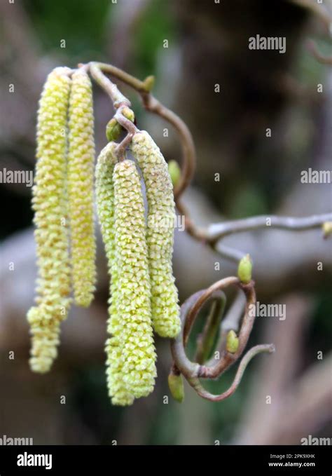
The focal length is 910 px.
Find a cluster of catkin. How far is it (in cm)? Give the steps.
Pixel: (120, 238)
Opposite edges: (69, 70), (128, 404)
Size in the image = sqrt((128 - 69)^2 + (404 - 70)^2) = 339 px
Actual size: about 6.1 cm
Depth = focal length * actual size / size in the image = 910 * 6.1 / 339 = 16.4 cm
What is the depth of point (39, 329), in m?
0.177
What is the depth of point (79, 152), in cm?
16.6
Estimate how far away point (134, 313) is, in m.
0.153
